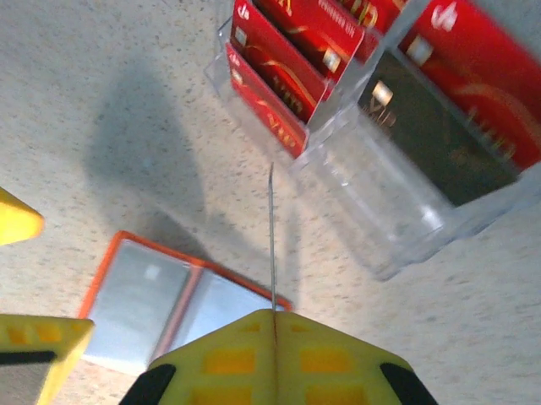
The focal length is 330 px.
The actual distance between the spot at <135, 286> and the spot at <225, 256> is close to 7 centimeters.
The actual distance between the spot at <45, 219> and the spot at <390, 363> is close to 33 centimeters.
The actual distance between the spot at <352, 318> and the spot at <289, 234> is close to 8 centimeters.
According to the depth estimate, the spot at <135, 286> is 24 centimeters from the camera.
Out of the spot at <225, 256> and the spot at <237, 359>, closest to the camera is the spot at <237, 359>.
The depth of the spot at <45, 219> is 30 centimeters.
